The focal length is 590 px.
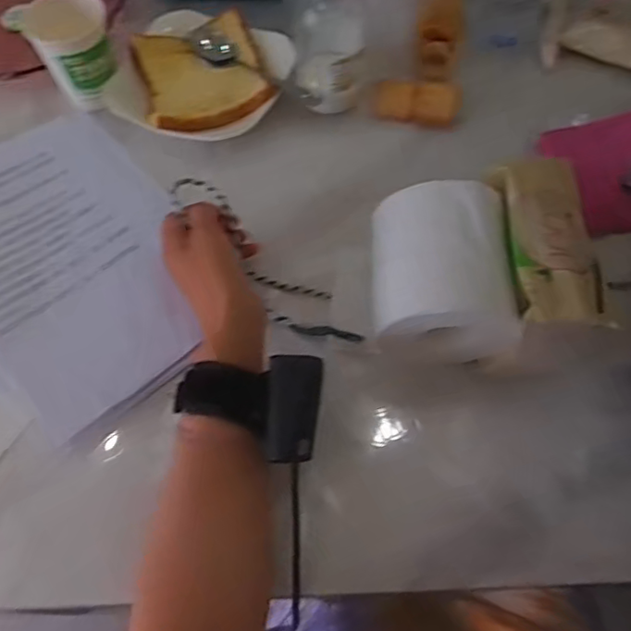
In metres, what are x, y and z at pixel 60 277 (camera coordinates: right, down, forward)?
(-0.216, -0.033, 0.499)

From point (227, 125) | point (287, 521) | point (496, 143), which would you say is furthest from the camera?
point (496, 143)

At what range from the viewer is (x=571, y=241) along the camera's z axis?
15.57 inches

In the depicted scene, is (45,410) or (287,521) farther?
(45,410)

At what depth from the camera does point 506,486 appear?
0.416 meters

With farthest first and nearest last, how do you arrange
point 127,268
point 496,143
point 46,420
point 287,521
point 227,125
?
point 496,143 → point 227,125 → point 127,268 → point 46,420 → point 287,521

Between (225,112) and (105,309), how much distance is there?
8.62 inches

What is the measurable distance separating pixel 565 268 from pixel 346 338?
0.170 metres

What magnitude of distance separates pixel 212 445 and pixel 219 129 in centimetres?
31.2

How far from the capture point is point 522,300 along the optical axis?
0.382 metres

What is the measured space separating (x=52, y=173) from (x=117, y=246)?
0.109m

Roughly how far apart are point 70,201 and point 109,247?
0.222ft

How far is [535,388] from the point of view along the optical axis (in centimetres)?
43.5

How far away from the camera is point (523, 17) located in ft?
1.928

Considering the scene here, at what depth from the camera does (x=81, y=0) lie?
536 millimetres

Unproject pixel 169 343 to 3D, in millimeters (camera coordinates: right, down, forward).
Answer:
(-115, 22, 464)

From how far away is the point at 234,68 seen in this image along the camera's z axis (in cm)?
58.6

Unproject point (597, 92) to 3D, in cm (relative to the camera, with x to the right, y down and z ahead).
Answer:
(27.1, -21.5, 56.6)

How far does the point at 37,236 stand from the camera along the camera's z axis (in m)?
0.518

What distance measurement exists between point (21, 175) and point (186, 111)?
163 millimetres

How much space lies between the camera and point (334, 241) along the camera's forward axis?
0.536 m

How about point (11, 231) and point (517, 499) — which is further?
point (11, 231)
